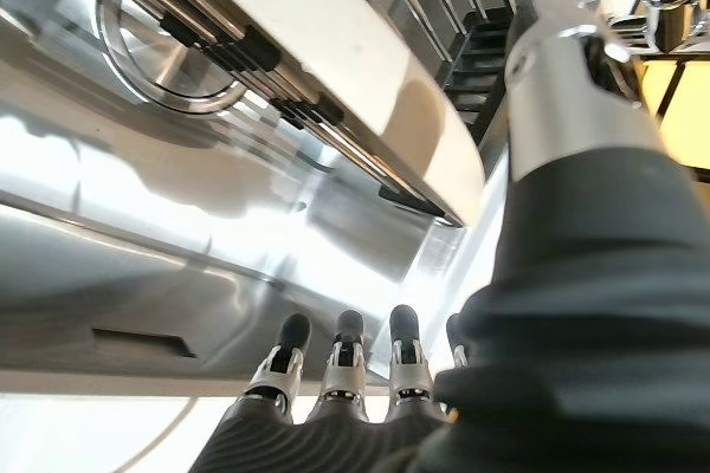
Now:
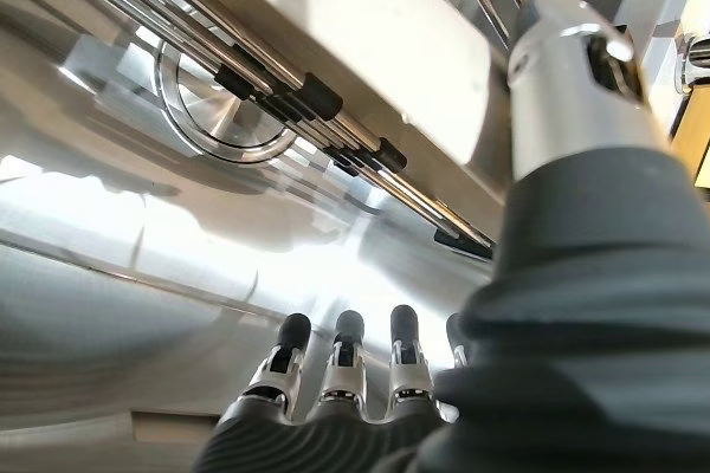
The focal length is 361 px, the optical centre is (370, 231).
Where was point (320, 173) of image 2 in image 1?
[271, 128]
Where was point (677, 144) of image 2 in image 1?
hidden
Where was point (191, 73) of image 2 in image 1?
[134, 17]
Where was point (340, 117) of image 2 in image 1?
[280, 69]
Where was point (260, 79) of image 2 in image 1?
[204, 29]
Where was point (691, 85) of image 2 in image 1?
hidden
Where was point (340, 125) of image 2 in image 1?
[280, 77]
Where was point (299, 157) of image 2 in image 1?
[250, 111]
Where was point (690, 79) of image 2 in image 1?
hidden
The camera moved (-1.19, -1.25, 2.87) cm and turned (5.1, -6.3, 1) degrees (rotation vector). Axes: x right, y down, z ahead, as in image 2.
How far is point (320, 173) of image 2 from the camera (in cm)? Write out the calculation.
Same point in image 1: (271, 128)
Lens distortion: small
Corrected for the turn = (271, 128) rotated by (-5.1, 6.3, -1) degrees = (313, 165)
Shift in y = 165 - 173 = -8 px, too small to triangulate
Estimated depth ≈ 38.8 cm
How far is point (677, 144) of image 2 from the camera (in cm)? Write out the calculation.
Same point in image 1: hidden, so can't triangulate
Estimated depth ≈ 33.2 cm
